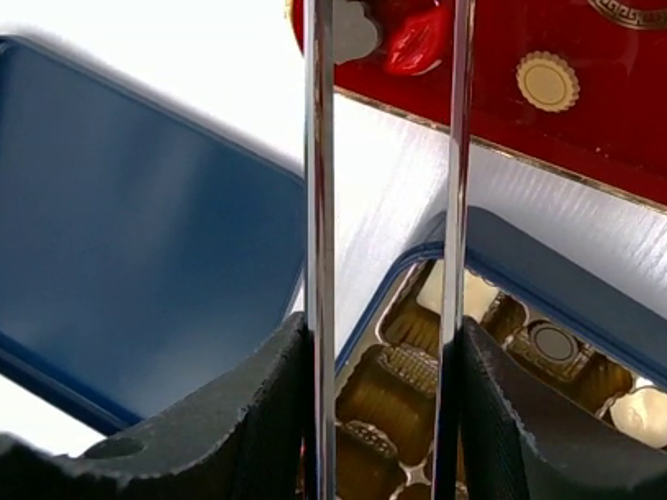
camera-to-spot at (349, 86) distance (cm) = 24.2
camera-to-spot at (385, 23) distance (cm) = 24.2
camera-to-spot at (395, 176) distance (cm) = 26.8
